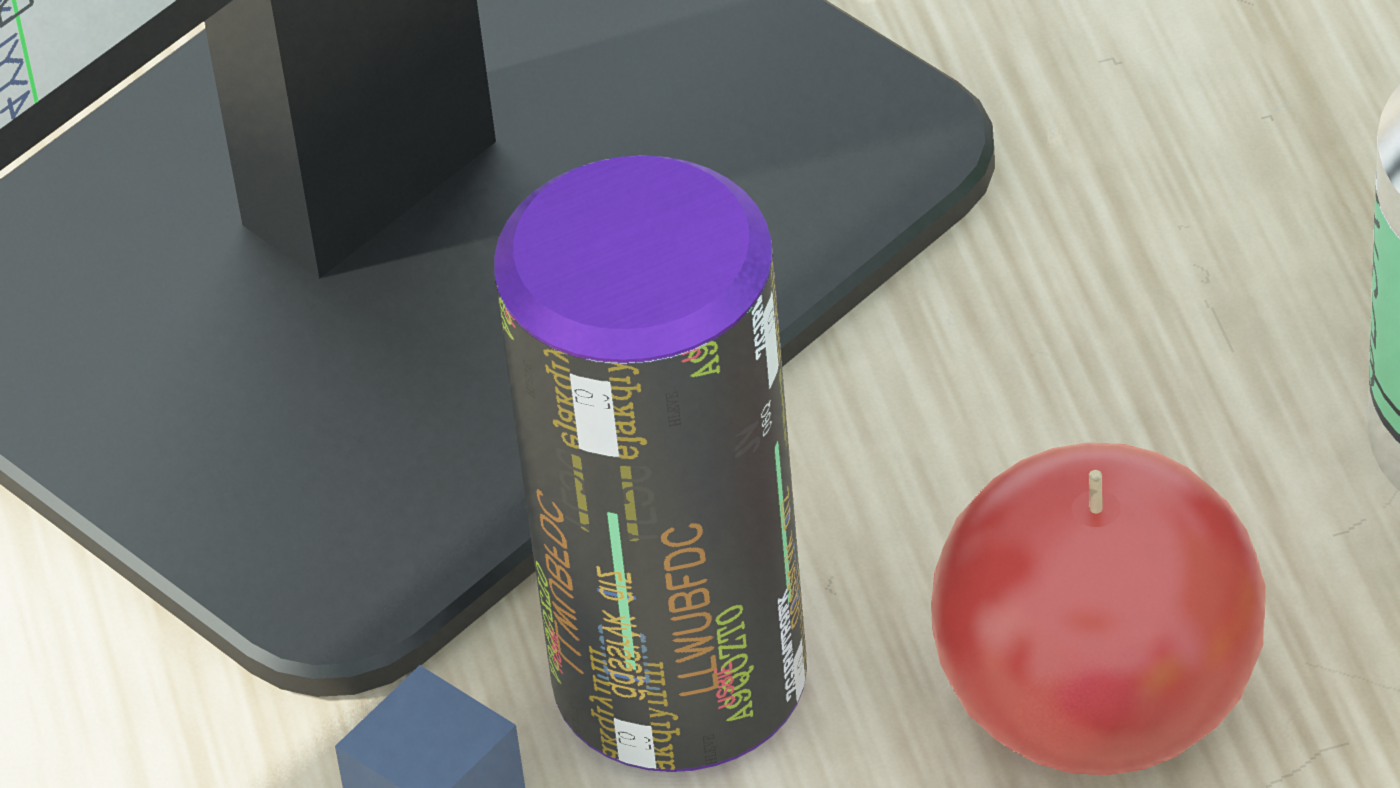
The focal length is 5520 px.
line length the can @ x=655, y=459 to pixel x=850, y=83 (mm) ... 213
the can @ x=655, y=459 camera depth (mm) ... 1053
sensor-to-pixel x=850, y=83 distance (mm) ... 1245
